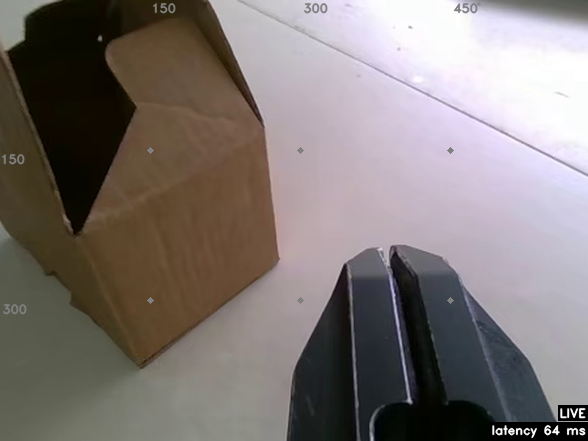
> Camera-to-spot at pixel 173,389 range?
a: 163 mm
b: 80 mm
a
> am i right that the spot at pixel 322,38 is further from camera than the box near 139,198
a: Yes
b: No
a
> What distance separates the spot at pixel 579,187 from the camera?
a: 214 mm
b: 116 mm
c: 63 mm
a
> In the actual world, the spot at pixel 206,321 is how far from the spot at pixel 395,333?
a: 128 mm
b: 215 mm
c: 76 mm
a
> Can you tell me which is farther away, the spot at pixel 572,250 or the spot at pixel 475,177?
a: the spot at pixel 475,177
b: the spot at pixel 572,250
a
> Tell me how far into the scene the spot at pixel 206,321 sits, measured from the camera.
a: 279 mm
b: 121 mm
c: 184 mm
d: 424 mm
c
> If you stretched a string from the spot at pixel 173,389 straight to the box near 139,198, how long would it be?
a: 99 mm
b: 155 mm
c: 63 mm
c
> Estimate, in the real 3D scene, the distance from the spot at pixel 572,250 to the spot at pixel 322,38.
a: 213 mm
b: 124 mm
a
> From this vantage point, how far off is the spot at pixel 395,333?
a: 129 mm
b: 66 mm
b
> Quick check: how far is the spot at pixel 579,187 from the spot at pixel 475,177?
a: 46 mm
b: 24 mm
a
